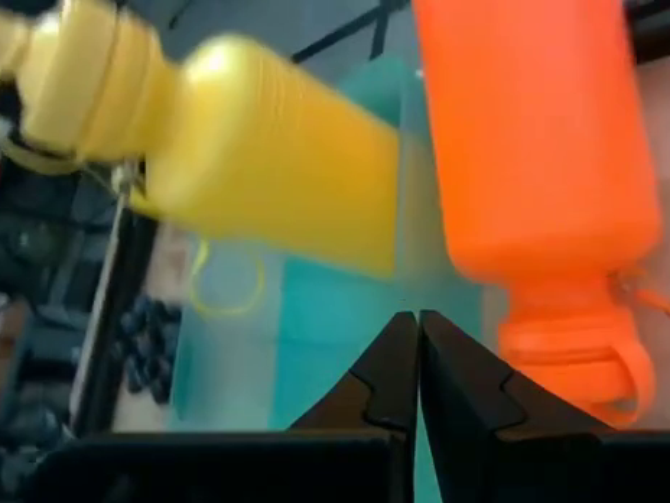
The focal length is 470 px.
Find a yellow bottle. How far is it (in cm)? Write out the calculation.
Location: (272, 158)
Opposite edges: (16, 82), (394, 181)
Span in the image = √((394 - 16)² + (181 - 82)²) = 391 px
Physical span ≈ 12.8 cm
Distance from the camera = focal length × physical span / span in the image = 470 × 12.8 / 391 = 15.4 cm
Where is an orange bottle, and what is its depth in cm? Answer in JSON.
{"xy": [542, 149], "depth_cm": 14.6}
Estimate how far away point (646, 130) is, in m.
0.192
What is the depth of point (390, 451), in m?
0.035
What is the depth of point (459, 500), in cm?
7.5
